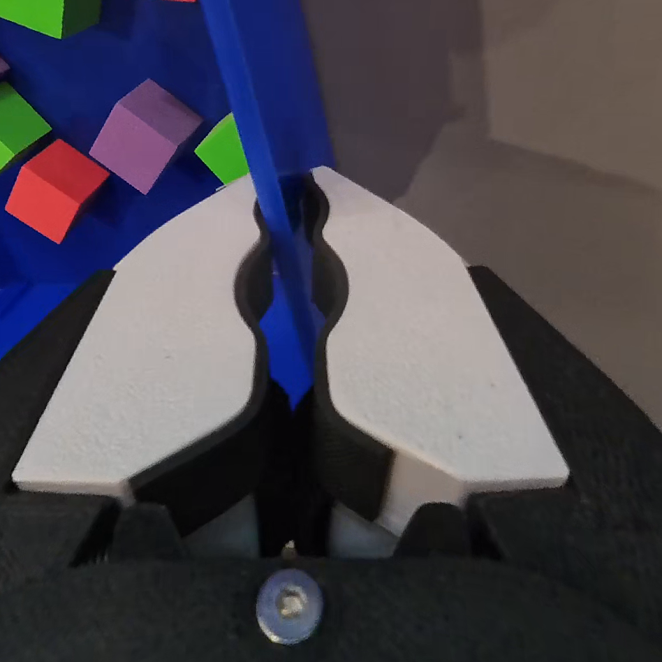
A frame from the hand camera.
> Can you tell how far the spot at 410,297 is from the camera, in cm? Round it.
Looks like 9 centimetres.
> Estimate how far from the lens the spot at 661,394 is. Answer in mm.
I'd say 251 millimetres.
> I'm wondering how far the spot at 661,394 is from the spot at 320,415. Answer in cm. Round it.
Roughly 22 centimetres.
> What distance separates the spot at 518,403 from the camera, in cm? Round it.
The depth is 8 centimetres.
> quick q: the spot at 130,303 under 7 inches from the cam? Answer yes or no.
Yes.
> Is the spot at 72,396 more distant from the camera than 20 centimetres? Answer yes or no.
No.
